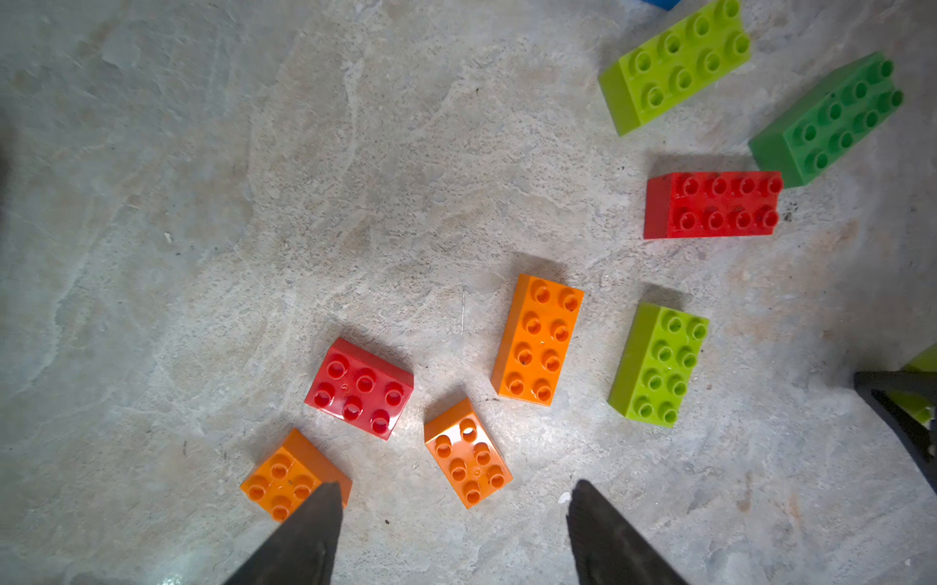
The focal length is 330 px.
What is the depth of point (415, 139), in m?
0.17
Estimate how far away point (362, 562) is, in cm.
20.2
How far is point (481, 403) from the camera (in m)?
0.19
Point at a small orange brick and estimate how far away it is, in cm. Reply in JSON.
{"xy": [460, 445], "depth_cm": 17.7}
